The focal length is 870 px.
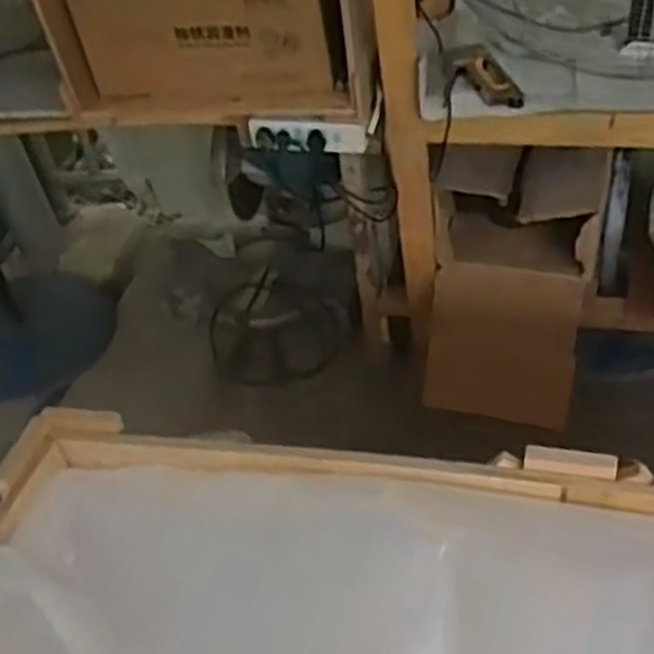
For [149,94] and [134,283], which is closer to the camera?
[149,94]

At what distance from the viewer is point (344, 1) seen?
54.57 inches

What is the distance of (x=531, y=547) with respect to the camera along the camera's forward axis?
75.5 cm

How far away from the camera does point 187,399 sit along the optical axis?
202.9cm

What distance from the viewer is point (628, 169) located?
1692 mm

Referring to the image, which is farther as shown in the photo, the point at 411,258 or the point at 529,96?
the point at 411,258

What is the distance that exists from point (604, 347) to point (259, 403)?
30.43 inches

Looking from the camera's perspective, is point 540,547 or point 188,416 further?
point 188,416

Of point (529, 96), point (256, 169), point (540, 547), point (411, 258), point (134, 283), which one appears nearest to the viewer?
point (540, 547)

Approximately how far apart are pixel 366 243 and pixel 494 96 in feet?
1.402

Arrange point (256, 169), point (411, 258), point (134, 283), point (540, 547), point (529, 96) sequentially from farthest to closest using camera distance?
point (134, 283), point (256, 169), point (411, 258), point (529, 96), point (540, 547)

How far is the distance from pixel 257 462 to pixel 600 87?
97.8 centimetres

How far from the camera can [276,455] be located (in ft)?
2.672

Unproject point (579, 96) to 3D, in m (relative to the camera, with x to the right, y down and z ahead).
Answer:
(0.417, -0.379, 1.444)

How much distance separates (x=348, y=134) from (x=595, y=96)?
0.415 metres

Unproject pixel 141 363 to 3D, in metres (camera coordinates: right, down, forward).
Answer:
(-0.440, 0.090, 2.127)

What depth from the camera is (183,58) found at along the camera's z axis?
1530mm

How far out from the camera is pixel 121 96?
160.4cm

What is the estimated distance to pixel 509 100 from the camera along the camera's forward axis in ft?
4.686

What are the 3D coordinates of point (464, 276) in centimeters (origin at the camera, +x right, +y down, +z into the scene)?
(26.0, -9.5, 165.0)

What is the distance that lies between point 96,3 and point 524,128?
0.724 meters

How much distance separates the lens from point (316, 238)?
7.423ft

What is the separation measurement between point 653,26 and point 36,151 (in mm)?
1594
